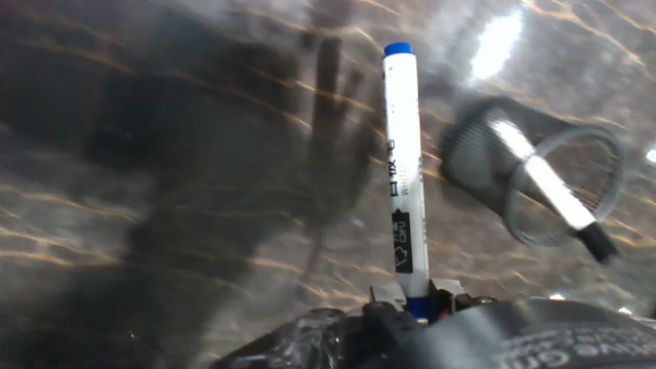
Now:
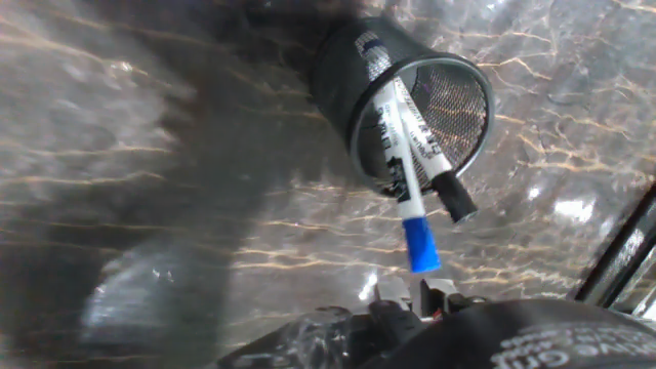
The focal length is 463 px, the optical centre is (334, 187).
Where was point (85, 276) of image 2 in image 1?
[202, 310]
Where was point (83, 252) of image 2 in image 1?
[208, 286]
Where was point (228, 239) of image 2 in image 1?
[335, 285]
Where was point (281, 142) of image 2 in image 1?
hidden
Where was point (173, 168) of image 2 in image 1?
[308, 212]
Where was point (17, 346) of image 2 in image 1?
out of view
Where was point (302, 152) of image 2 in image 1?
hidden
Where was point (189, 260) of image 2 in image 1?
[296, 304]
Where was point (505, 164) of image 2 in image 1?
hidden
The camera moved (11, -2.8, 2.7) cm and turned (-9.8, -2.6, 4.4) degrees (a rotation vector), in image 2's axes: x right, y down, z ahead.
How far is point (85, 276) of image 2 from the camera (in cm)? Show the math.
Same point in image 1: (202, 310)
Lens distortion: small
Without the rotation = (202, 310) rotated by (9.8, 2.6, -4.4) degrees = (235, 236)
Parallax in x = 235 − 85 = 150 px
Pixels from centre = 235 − 334 = -99 px
Depth = (focal length × move right − pixels from centre × move ahead) / parallax = (463 × 11 − (-99) × 2.7) / 150 = (5093 − (-267.3)) / 150 = 5360.3 / 150 = 35.7 cm
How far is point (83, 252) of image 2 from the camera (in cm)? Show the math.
Same point in image 1: (208, 286)
Lens distortion: small
Without the rotation = (208, 286) rotated by (9.8, 2.6, -4.4) degrees = (238, 213)
Parallax in x = 238 − 83 = 155 px
Pixels from centre = 238 − 334 = -96 px
Depth = (focal length × move right − pixels from centre × move ahead) / parallax = (463 × 11 − (-96) × 2.7) / 155 = (5093 − (-259.2)) / 155 = 5352.2 / 155 = 34.5 cm
